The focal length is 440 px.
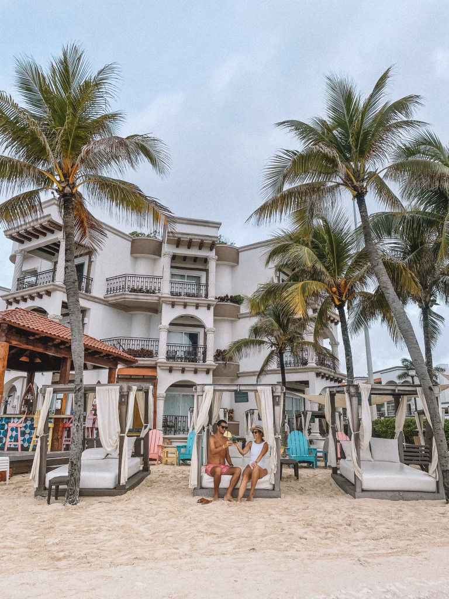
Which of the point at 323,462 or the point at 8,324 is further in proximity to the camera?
the point at 323,462

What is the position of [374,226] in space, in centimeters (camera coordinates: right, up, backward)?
(477, 234, -1391)

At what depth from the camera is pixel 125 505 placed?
7.96m

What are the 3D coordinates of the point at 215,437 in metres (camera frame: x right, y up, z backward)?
(-0.18, -2.79, -8.84)

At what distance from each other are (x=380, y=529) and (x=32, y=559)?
4.68m

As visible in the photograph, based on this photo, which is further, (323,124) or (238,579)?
(323,124)

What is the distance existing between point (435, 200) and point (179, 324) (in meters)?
16.4

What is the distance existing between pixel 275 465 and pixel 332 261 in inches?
304

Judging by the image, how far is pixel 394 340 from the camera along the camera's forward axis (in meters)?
14.6

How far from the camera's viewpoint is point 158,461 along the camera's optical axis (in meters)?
14.8

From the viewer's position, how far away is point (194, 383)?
79.8 ft

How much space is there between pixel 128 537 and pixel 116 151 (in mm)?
6685

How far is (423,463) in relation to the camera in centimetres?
1077

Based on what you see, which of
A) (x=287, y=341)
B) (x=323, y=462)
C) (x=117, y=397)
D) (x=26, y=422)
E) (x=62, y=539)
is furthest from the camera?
(x=287, y=341)

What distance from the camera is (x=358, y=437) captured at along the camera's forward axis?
8.74m

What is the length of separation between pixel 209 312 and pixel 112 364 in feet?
31.7

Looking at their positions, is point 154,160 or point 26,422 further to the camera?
point 26,422

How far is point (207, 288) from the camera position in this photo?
25.5 metres

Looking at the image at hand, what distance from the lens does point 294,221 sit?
500 inches

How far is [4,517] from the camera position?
276 inches

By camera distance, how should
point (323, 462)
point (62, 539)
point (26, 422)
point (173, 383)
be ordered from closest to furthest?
point (62, 539), point (26, 422), point (323, 462), point (173, 383)

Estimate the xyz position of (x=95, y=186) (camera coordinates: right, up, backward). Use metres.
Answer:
(-2.95, 2.56, -9.95)

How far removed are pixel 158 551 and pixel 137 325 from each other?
21.0 m
